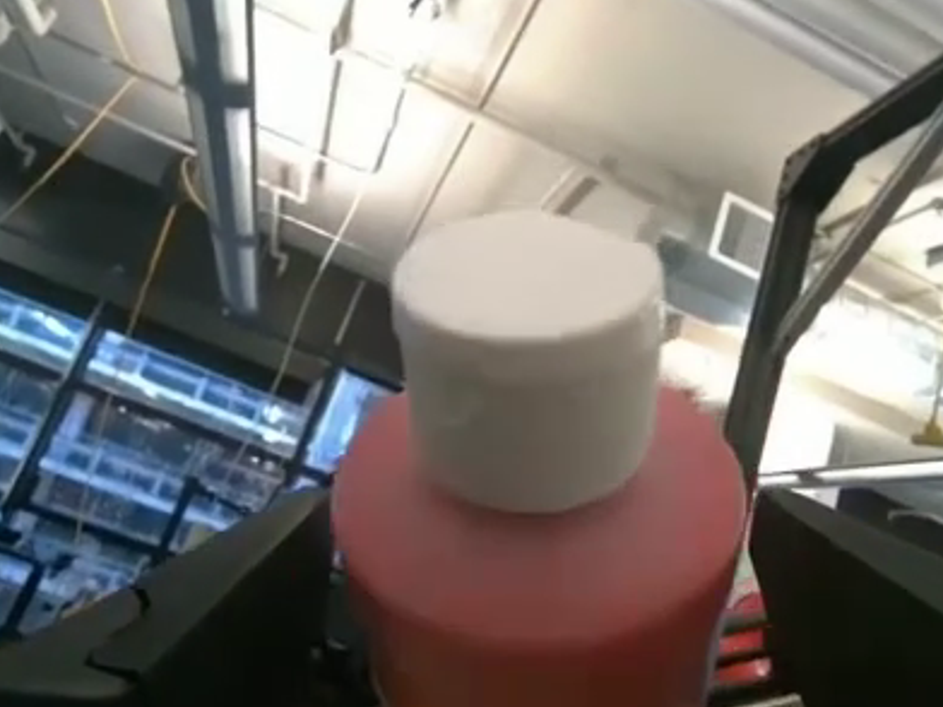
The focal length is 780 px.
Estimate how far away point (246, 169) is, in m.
2.426
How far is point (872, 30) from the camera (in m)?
1.600
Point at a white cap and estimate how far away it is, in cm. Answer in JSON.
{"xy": [528, 292], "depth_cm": 7.9}
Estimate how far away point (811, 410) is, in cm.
396.4
